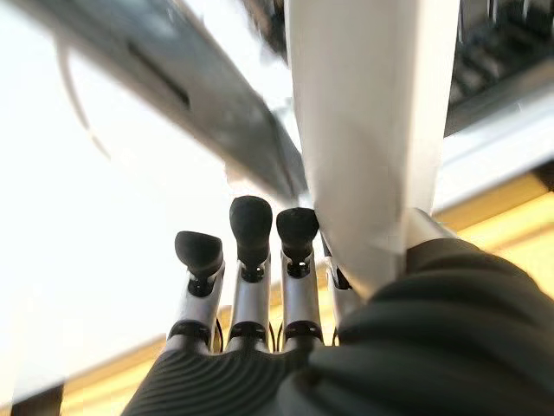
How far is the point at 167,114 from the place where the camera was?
0.155 metres

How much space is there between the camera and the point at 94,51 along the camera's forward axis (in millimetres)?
121

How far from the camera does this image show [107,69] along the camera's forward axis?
0.129 m

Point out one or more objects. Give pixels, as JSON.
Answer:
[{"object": "plate", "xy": [373, 130]}]

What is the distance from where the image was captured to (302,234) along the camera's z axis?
95 millimetres

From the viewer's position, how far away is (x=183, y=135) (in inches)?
6.66
